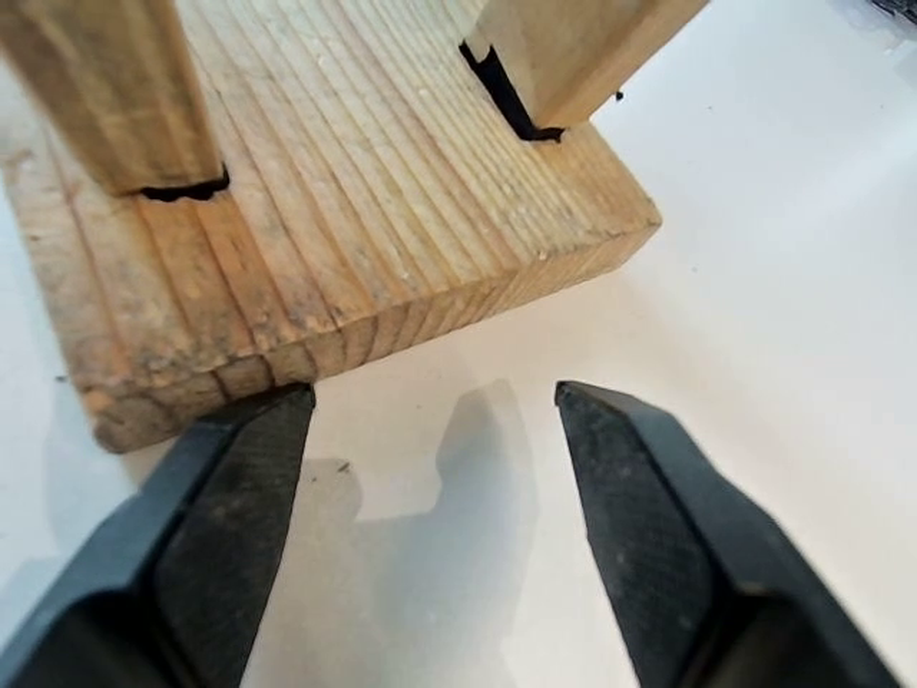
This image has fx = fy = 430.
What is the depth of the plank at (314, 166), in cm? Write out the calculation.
Actual span ≈ 12.4 cm
Edge pixels: (36, 269), (491, 101)
Span in the image = √((491 - 36)² + (269 - 101)²) = 485 px
Distance = focal length × actual span / span in the image = 430 × 12.4 / 485 = 11.0 cm
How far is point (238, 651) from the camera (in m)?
0.067
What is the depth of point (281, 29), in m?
0.119
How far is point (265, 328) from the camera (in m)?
0.081
